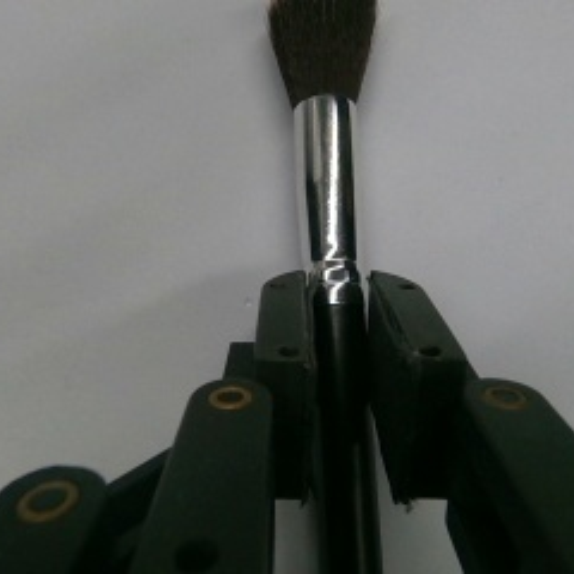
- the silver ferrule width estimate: 1.0 cm
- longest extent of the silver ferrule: 4.1 cm
